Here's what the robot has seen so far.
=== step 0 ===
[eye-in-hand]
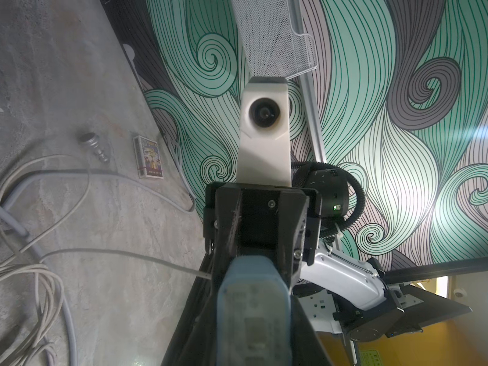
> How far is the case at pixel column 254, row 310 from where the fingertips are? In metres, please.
~0.017 m
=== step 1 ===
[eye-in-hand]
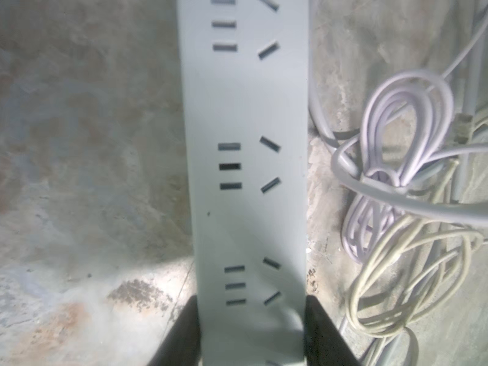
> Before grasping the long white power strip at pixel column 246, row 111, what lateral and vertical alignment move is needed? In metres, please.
left by 0.001 m; up by 0.078 m
